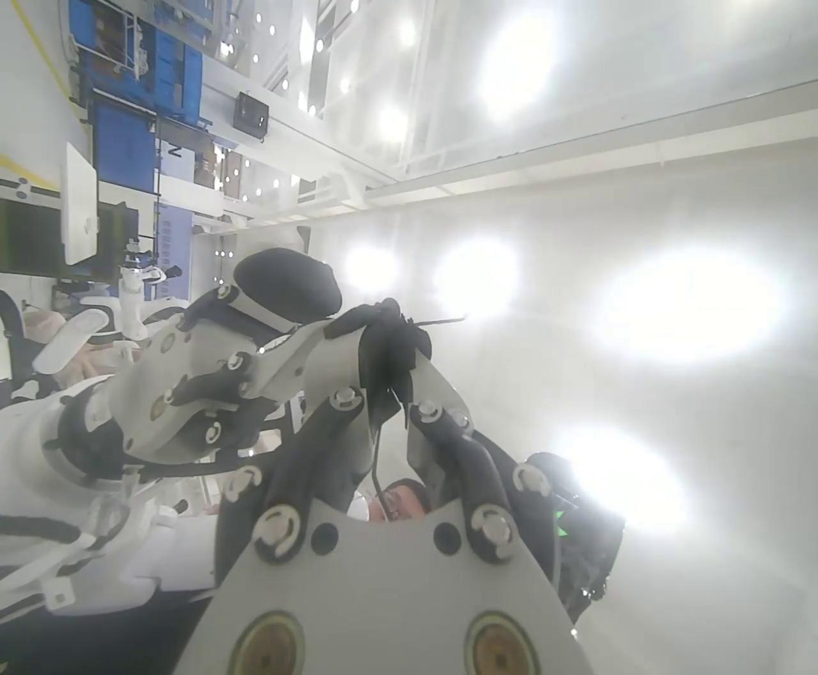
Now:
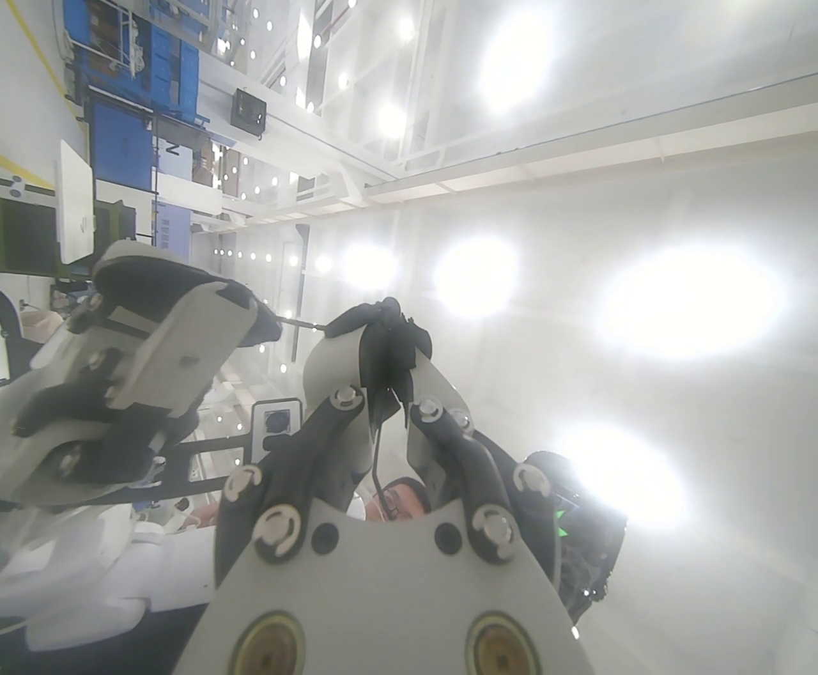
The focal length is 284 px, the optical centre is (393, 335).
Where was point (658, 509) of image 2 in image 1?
[658, 513]
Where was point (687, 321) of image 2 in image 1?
[687, 325]
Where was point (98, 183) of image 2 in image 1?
[101, 184]
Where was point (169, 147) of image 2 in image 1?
[171, 149]
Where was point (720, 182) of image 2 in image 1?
[719, 187]
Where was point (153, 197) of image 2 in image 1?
[155, 198]
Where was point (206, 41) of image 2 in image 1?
[209, 45]
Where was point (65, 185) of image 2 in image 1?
[70, 187]
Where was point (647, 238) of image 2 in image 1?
[647, 241]
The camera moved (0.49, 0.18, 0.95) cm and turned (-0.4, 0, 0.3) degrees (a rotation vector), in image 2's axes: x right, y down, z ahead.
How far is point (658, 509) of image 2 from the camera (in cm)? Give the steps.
Same point in image 1: (658, 513)
Lens distortion: small
Without the rotation = (658, 513) rotated by (0.4, 0, -0.3) degrees = (658, 509)
Disparity in x = 658 - 658 = 0 px, too small to triangulate
Depth ≈ 280.4 cm
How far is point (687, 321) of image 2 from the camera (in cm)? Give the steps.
Same point in image 1: (687, 325)
Lens distortion: small
Without the rotation = (687, 325) rotated by (0.4, 0, -0.3) degrees = (687, 321)
Disparity in x = 687 - 687 = 0 px, too small to triangulate
Depth ≈ 281.6 cm
